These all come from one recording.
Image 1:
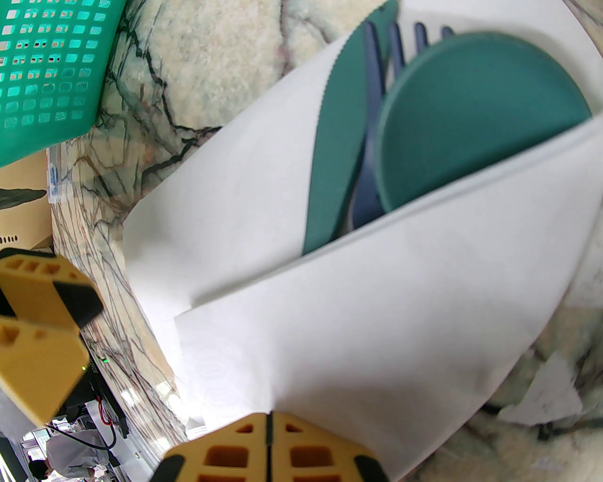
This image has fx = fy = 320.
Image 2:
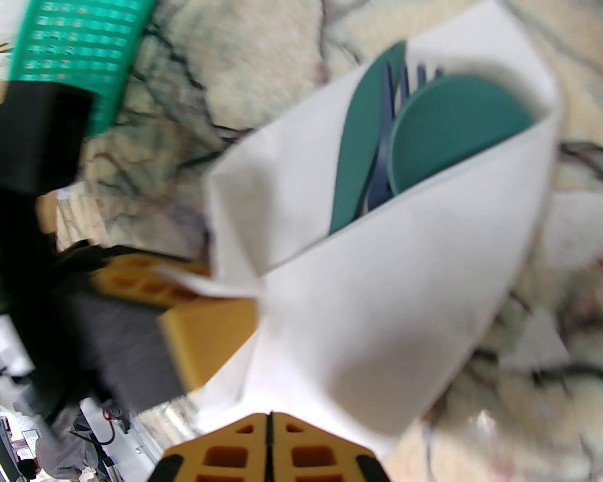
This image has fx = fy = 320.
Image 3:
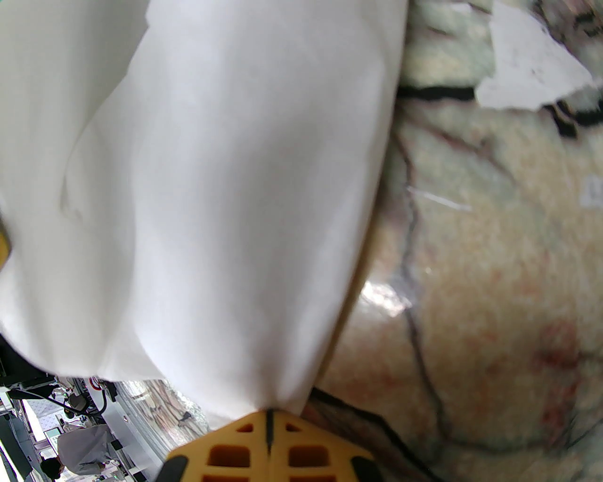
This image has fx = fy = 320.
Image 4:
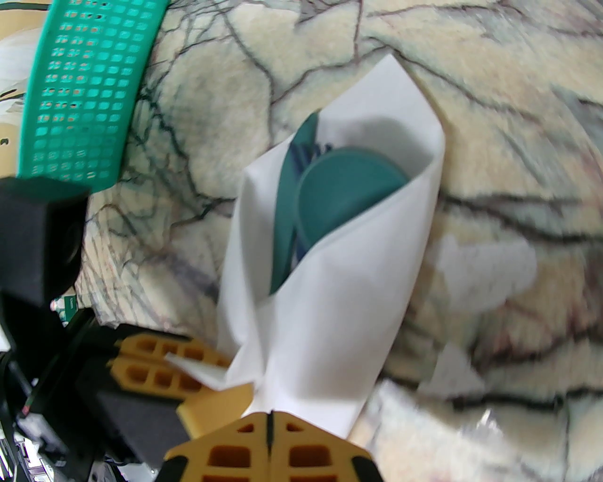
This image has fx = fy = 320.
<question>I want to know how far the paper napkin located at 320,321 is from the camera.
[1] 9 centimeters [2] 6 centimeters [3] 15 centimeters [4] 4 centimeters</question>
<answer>[1]</answer>
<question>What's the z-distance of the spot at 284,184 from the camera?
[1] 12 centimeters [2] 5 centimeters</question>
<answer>[1]</answer>
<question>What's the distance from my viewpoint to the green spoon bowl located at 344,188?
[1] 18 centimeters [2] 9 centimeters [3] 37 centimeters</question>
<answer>[2]</answer>
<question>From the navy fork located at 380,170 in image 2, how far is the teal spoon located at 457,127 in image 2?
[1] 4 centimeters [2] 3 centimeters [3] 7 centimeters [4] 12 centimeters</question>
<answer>[2]</answer>
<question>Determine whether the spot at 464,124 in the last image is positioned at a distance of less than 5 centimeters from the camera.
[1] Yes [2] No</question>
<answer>[2]</answer>
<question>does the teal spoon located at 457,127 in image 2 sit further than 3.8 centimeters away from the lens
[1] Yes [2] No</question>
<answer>[1]</answer>
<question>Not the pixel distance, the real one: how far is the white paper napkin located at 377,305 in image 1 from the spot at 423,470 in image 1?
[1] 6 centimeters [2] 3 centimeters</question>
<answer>[1]</answer>
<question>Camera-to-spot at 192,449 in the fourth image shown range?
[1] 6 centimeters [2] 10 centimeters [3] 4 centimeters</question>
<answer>[1]</answer>
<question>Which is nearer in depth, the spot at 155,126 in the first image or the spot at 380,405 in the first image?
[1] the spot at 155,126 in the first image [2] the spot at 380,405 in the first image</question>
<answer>[2]</answer>
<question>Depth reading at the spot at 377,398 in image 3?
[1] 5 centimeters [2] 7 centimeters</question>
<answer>[2]</answer>
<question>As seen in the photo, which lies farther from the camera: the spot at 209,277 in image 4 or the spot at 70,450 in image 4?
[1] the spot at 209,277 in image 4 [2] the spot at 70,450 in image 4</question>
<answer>[1]</answer>
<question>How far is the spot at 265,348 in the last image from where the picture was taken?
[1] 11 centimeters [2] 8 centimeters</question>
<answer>[1]</answer>
